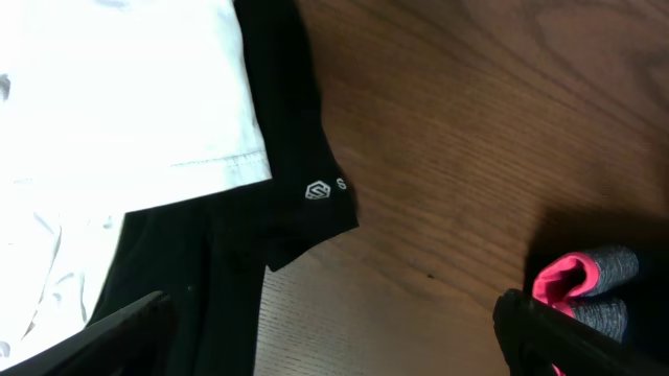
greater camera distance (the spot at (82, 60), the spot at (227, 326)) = the spot at (227, 326)
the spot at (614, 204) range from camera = 295 millimetres
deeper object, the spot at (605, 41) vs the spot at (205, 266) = the spot at (605, 41)
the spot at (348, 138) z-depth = 267 millimetres
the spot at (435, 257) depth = 280 millimetres
